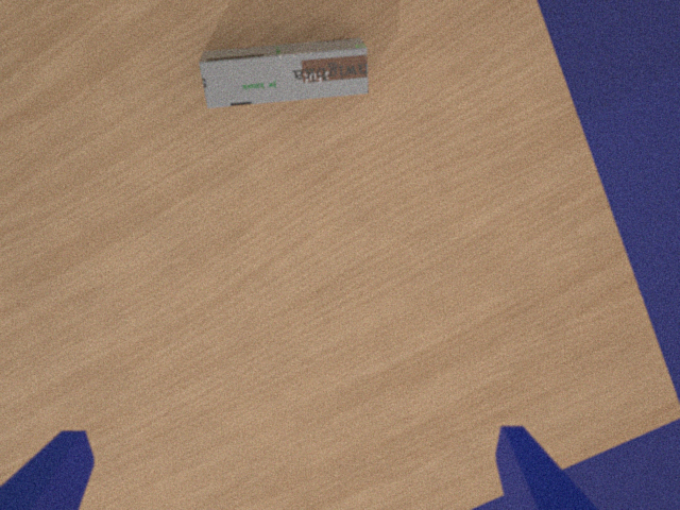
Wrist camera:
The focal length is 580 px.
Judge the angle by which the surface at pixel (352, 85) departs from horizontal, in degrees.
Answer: 0°.
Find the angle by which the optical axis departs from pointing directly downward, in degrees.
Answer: 32°.
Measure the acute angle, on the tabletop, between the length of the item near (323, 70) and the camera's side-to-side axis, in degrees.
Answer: 4°.
